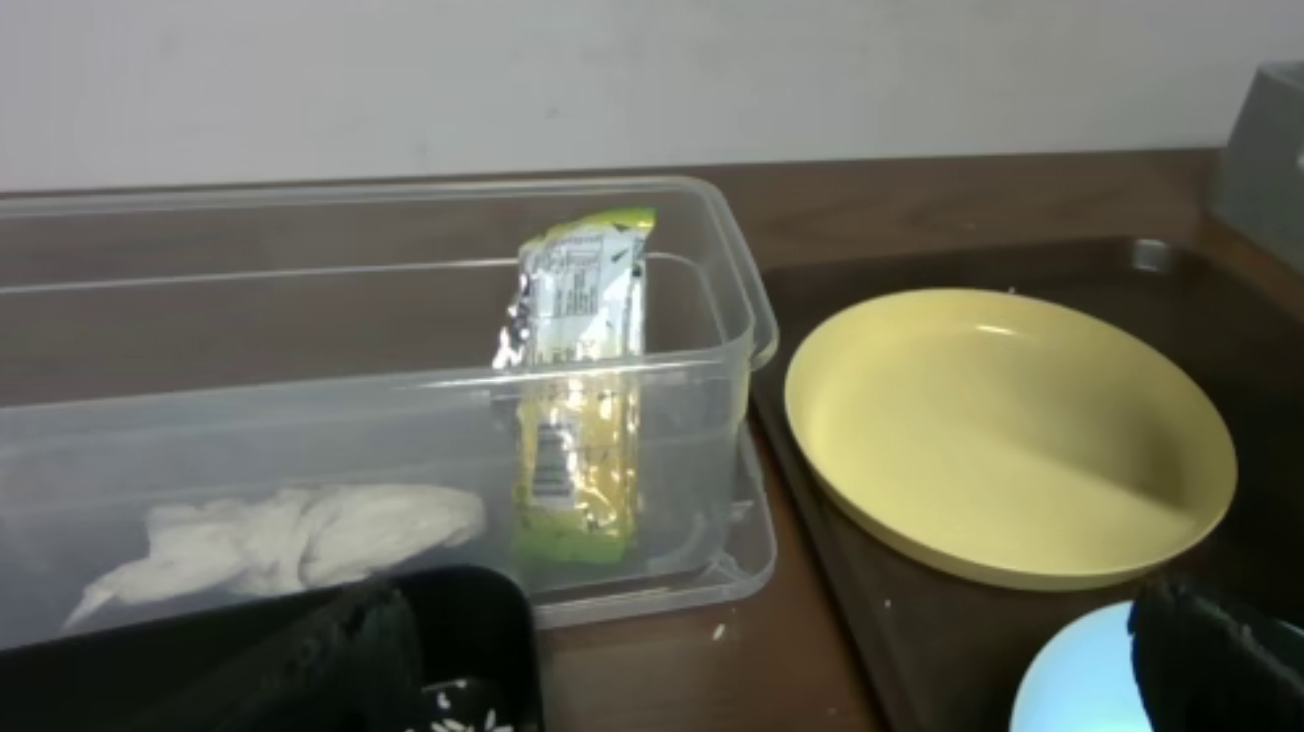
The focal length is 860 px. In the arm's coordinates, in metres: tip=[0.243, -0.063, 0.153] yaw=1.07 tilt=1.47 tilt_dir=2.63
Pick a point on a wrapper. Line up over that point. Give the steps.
Wrapper: pixel (575, 385)
Where the gripper would land: below the image
Offset right in the image ~ -0.050 m
Offset up in the image ~ 0.132 m
Image right, in the arm's axes = (cos(yaw), sin(yaw)) = (cos(1.07), sin(1.07)) = (0.480, 0.877)
Image up, in the arm's axes = (-sin(yaw), cos(yaw)) = (-0.877, 0.480)
Move = offset right * image right + offset up * image up = -0.050 * (0.480, 0.877) + 0.132 * (-0.877, 0.480) = (-0.140, 0.020) m
Target = tip + move = (0.243, -0.063) + (-0.140, 0.020) = (0.103, -0.043) m
Length of the move = sqrt((-0.140)**2 + 0.020**2) = 0.141 m
Lined up to begin with (within 0.02 m)? 0.141 >= 0.02, so no
